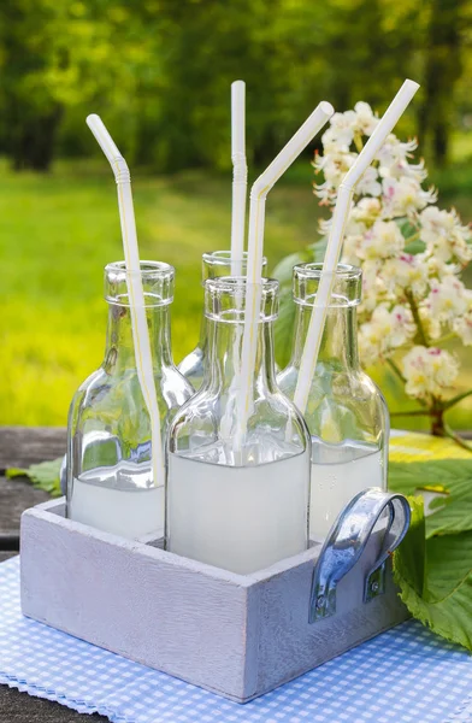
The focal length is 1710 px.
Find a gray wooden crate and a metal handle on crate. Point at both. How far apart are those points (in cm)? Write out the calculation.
Gray wooden crate: at (194, 607), depth ≈ 77.3 cm
Metal handle on crate: at (355, 545), depth ≈ 78.2 cm
Offset in the image plane ≈ 7.8 cm
Depth offset = 78.2 - 77.3 = 0.9 cm
Straight-line distance = √(offset in the image plane² + depth offset²) = √(7.8² + 0.9²) = 7.9 cm
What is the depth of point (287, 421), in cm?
79.3
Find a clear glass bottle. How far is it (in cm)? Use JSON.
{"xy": [248, 477], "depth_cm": 77.5}
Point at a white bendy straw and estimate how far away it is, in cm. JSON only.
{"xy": [134, 288], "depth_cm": 81.2}
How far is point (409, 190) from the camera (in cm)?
104.2
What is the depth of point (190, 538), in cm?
79.1
